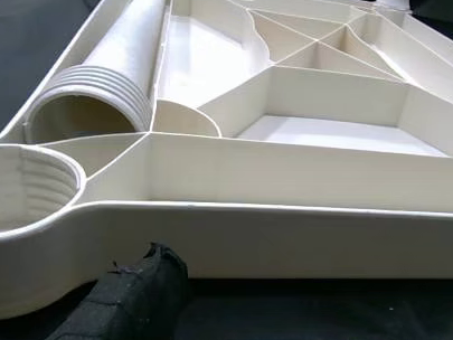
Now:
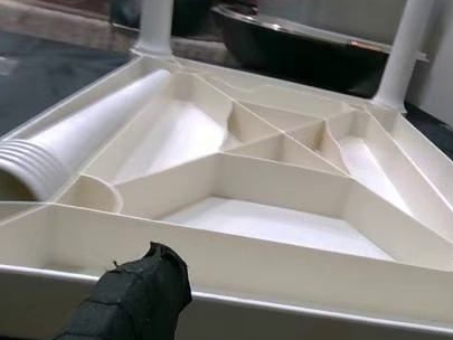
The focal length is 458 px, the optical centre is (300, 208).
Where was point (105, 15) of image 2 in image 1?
out of view
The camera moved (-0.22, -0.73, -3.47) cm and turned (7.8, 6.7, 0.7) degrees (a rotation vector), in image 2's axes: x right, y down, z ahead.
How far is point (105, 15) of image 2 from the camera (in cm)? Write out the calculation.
In image 1: out of view, so can't triangulate
Depth by eye ≈ 97.7 cm
